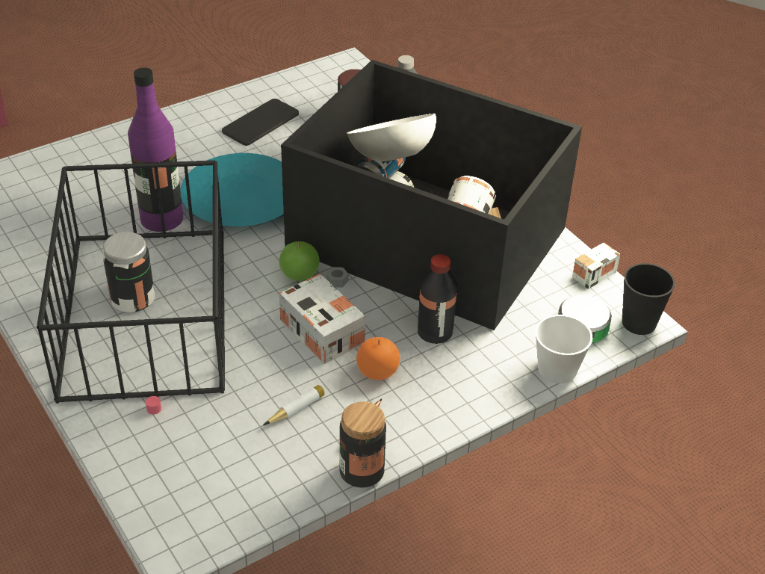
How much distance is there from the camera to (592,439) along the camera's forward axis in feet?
9.52

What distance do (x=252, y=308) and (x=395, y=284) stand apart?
0.24m

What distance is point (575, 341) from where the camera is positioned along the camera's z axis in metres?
1.83

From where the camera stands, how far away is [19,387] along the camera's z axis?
2977 mm

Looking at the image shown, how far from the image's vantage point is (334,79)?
7.986 feet

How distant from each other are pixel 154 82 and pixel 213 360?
7.860ft

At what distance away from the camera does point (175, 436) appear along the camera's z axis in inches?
67.64

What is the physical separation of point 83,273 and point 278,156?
18.04 inches

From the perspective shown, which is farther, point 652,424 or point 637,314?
point 652,424

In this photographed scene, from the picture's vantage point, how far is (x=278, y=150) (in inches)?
88.42

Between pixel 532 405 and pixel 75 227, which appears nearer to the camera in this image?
pixel 532 405

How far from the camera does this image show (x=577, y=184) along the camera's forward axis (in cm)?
366.6

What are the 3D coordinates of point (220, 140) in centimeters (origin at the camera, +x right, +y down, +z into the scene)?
(-31.4, -28.4, 226.6)

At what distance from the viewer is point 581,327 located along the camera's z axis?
181.1cm

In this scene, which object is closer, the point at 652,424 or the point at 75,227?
the point at 75,227

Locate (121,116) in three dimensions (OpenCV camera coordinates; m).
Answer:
(-0.861, -0.561, 3.869)

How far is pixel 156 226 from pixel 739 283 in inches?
75.49

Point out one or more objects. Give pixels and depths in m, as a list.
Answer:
- can (589, 314): 1.883 m
- cup (564, 341): 1.841 m
